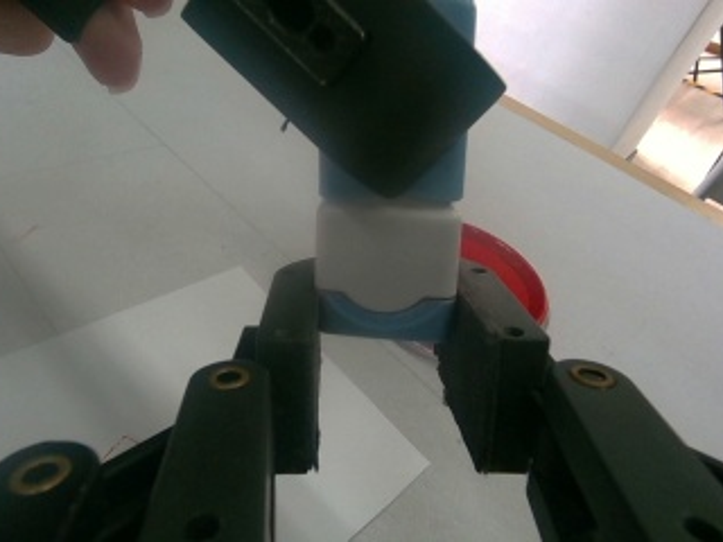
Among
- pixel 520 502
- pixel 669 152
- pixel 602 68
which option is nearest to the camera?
pixel 520 502

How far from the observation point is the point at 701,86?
3481mm

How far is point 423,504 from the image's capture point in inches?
5.71

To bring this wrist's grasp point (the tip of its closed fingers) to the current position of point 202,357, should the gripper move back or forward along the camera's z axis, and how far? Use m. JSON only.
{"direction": "forward", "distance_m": 0.048}

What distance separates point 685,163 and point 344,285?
275.9cm

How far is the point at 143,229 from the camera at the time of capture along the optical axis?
0.20 m

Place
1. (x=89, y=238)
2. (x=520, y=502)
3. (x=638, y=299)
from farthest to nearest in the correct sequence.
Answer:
(x=638, y=299), (x=89, y=238), (x=520, y=502)

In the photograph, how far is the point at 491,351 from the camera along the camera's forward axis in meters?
0.07

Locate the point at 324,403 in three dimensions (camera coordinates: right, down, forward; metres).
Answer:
(-0.012, 0.043, 0.161)

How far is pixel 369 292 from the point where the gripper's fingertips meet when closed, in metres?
0.03

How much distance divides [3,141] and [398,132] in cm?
22.2

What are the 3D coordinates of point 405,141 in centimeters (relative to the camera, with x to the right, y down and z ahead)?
(0.7, -2.2, 8.2)

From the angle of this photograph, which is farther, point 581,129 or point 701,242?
point 581,129

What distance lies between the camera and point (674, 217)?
1.123 feet

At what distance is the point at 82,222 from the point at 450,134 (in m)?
0.17

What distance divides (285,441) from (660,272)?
280mm

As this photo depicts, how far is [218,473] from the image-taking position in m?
0.05

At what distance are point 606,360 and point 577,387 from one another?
0.17 meters

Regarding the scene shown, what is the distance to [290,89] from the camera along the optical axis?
7.8cm

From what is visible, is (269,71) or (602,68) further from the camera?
(602,68)

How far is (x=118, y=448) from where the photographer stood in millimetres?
132

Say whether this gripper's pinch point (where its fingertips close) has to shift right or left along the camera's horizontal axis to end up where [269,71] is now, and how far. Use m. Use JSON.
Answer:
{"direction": "left", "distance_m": 0.017}

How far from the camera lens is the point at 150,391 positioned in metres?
0.15

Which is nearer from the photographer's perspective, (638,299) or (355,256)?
(355,256)

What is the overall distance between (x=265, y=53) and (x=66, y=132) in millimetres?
209

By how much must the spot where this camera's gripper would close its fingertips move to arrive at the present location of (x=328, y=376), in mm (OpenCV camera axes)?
(-14, 30, 57)

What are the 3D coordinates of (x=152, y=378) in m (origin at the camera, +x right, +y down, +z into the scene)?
(-0.066, 0.034, 0.151)
